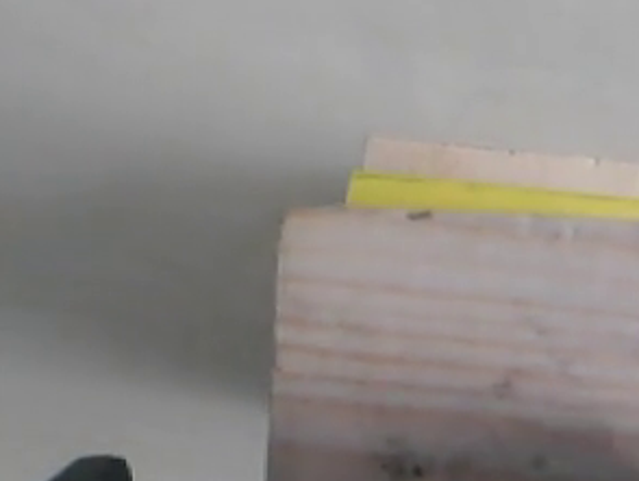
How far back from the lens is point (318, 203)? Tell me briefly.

33.3 centimetres from the camera.

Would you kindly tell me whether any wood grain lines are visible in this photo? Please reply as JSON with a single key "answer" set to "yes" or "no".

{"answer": "yes"}

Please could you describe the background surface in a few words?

A plain, light grey surface

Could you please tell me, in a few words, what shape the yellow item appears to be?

A long, thin strip

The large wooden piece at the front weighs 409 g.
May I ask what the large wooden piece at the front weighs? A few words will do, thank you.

409 g

